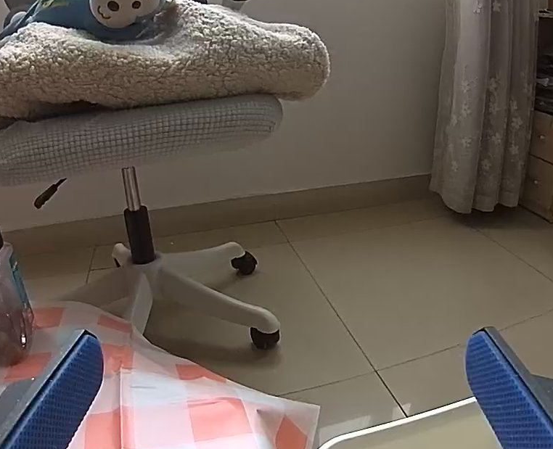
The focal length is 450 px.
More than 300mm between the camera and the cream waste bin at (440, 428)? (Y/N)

Y

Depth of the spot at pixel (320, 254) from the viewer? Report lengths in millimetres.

around 1258mm

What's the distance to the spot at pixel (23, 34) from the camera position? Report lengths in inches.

around 21.5in

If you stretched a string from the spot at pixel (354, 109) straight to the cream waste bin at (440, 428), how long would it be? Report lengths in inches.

around 47.3in

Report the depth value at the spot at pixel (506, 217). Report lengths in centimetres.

around 141.2cm

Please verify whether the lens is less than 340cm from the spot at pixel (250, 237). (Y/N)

Y

